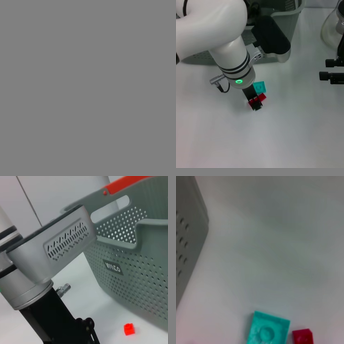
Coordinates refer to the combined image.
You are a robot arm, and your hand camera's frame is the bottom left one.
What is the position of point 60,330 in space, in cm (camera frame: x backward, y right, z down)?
(-30.6, -2.9, 8.6)

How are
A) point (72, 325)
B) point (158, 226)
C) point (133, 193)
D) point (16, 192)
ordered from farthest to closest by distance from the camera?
point (16, 192)
point (133, 193)
point (72, 325)
point (158, 226)

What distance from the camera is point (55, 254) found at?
0.28 metres

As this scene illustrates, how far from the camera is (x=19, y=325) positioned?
56.5cm

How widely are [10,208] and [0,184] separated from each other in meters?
0.07

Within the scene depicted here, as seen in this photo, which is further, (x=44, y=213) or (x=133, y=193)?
(x=44, y=213)

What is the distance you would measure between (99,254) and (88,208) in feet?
0.51

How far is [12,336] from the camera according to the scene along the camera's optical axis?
534mm

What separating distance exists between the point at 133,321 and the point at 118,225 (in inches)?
9.58

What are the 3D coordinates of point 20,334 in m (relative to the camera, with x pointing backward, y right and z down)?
(-0.531, -0.132, 0.155)

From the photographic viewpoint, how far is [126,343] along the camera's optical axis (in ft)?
1.27

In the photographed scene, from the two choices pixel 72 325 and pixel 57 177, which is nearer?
pixel 72 325

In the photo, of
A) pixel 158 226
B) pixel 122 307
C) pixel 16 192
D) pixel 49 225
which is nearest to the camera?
pixel 158 226

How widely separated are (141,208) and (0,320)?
0.43m

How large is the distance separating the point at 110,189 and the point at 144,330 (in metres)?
0.32

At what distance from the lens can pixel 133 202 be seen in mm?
579

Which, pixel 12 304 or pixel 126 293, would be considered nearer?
pixel 12 304

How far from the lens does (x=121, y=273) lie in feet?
1.26

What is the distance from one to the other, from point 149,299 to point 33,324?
0.16m

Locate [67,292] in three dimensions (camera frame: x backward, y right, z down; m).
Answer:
(-0.605, -0.039, 0.078)

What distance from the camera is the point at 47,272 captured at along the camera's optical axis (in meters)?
0.28

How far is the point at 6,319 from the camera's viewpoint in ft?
2.01

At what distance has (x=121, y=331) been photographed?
0.41 m
